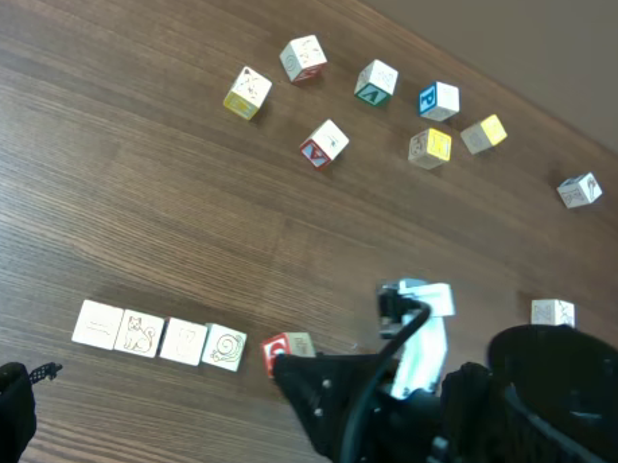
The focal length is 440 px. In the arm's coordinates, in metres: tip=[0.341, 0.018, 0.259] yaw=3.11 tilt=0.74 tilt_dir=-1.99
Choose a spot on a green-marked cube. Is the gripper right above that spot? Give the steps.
Green-marked cube: at (376, 81)
Where the gripper would land: (138, 343)
Gap right in the image ≈ 0.221 m
Gap up in the image ≈ 0.257 m
Image right, in the arm's axes = (cos(yaw), sin(yaw)) = (cos(3.11), sin(3.11)) = (-1.000, 0.032)
Image up, in the arm's axes = (-sin(yaw), cos(yaw)) = (-0.032, -1.000)
Move = gap right * image right + gap up * image up = 0.221 * (-1.000, 0.032) + 0.257 * (-0.032, -1.000) = (-0.229, -0.250) m
New position = tip + move = (0.341, 0.018) + (-0.229, -0.250) = (0.112, -0.232) m
Distance to move = sqrt((-0.229)^2 + (-0.250)^2) = 0.339 m
Lined up (within 0.02 m)? 0.339 >= 0.02, so no
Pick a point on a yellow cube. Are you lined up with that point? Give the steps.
Yellow cube: at (430, 144)
Where the gripper would land: (138, 343)
Gap right in the image ≈ 0.284 m
Gap up in the image ≈ 0.198 m
Image right, in the arm's axes = (cos(yaw), sin(yaw)) = (cos(3.11), sin(3.11)) = (-1.000, 0.032)
Image up, in the arm's axes = (-sin(yaw), cos(yaw)) = (-0.032, -1.000)
Move = gap right * image right + gap up * image up = 0.284 * (-1.000, 0.032) + 0.198 * (-0.032, -1.000) = (-0.290, -0.189) m
New position = tip + move = (0.341, 0.018) + (-0.290, -0.189) = (0.051, -0.171) m
Distance to move = sqrt((-0.290)^2 + (-0.189)^2) = 0.346 m
Lined up (within 0.02 m)? 0.346 >= 0.02, so no
